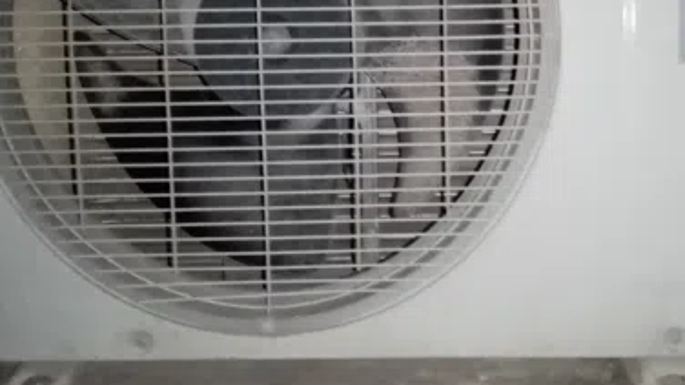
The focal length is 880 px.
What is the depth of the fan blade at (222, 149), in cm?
69.9
